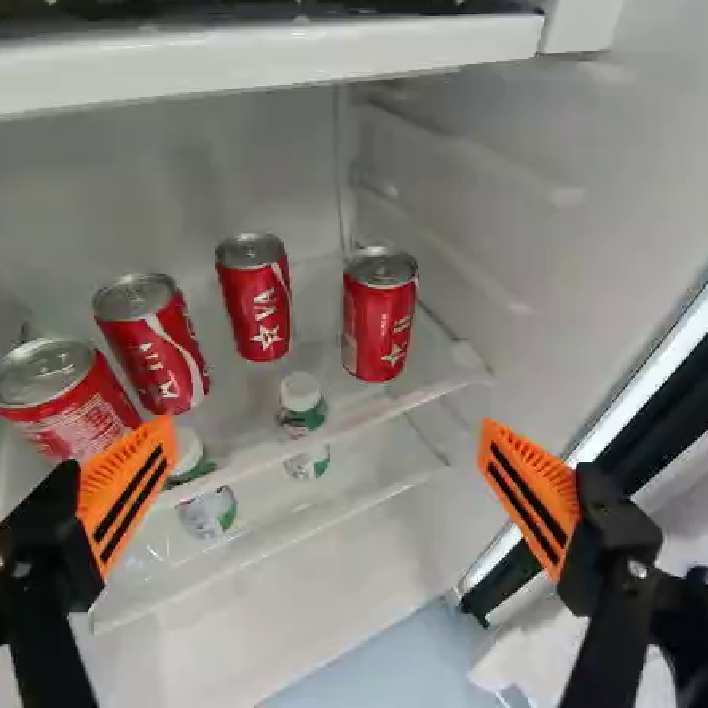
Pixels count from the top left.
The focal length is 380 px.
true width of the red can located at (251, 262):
5.1cm
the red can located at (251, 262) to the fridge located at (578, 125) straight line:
22.2cm
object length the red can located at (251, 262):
10.9cm
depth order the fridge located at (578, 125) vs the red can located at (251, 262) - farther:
the red can
